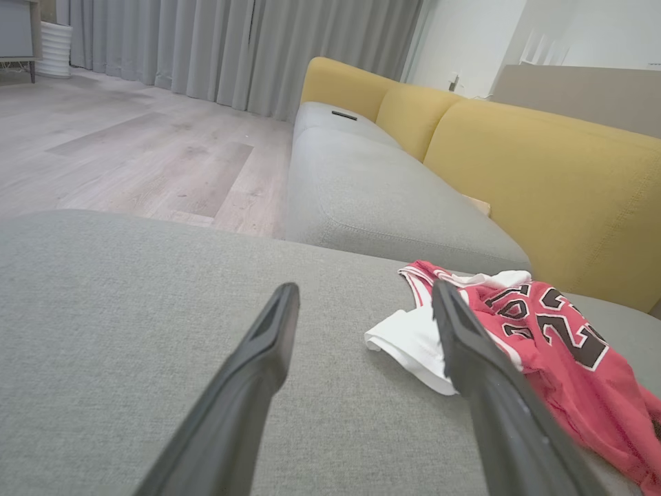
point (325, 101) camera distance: 280 cm
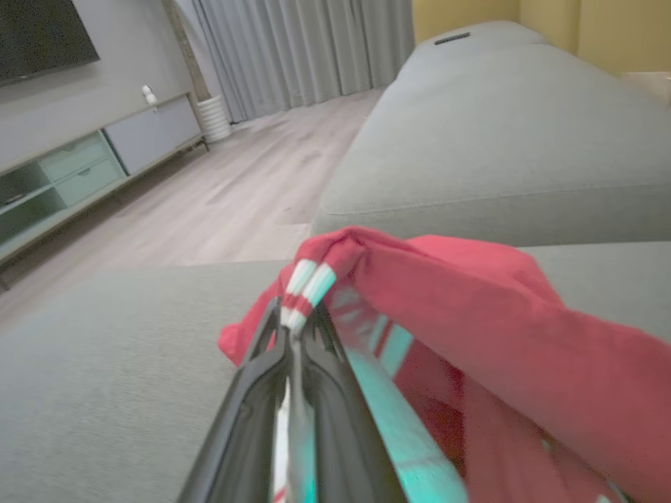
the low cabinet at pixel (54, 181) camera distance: 172 cm
